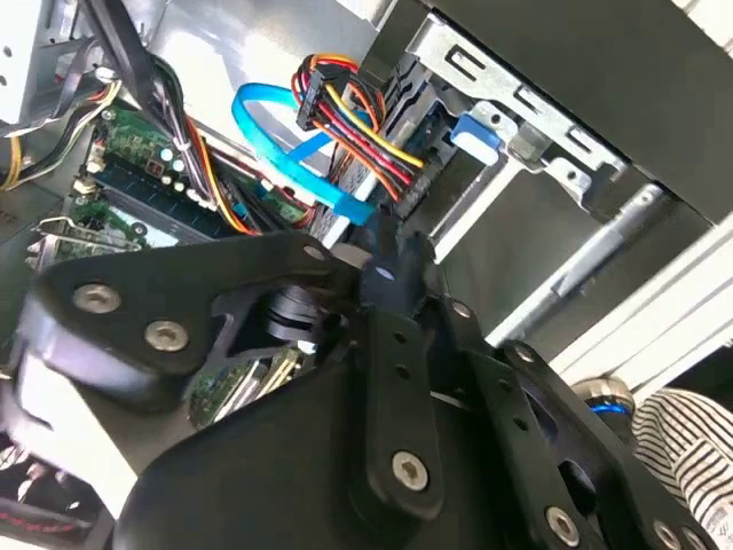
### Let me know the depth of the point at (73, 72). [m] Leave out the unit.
0.217

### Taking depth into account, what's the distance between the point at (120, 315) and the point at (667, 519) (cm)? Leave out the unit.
10.4

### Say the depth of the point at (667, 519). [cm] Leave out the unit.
8.4

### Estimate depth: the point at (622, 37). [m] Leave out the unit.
0.123

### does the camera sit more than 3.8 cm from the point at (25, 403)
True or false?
True

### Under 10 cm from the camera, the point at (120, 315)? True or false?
True

